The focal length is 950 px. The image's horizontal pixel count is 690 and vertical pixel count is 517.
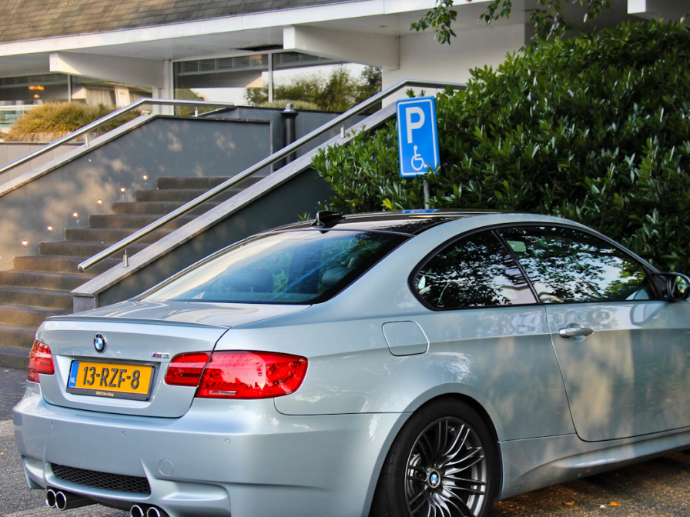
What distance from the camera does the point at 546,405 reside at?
4.51m

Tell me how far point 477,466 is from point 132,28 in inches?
701

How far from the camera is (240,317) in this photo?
158 inches

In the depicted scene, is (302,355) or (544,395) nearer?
(302,355)

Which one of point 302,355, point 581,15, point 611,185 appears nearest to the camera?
point 302,355

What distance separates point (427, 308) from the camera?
427 cm

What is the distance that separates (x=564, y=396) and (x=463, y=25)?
14177 millimetres

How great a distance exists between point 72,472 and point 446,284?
1.86 meters

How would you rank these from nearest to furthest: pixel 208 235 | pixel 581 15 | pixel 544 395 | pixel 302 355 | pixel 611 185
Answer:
pixel 302 355
pixel 544 395
pixel 611 185
pixel 208 235
pixel 581 15

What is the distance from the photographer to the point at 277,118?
1534 centimetres

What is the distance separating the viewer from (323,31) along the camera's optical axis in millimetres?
18048

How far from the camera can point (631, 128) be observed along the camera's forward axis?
8.28m

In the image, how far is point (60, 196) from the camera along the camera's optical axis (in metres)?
13.6

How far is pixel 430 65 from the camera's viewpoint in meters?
18.8

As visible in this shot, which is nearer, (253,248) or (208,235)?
(253,248)

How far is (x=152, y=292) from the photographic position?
4979 millimetres

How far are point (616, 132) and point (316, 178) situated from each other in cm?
479

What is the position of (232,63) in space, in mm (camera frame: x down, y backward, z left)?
(-4515, -22326, 2586)

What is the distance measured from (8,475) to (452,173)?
202 inches

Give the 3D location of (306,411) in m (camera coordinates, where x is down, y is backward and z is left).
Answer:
(0.61, -3.77, 0.15)

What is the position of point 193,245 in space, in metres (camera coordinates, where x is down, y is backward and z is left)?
(-0.15, -10.97, 1.72)

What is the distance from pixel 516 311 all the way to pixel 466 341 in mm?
416

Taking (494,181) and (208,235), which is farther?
(208,235)
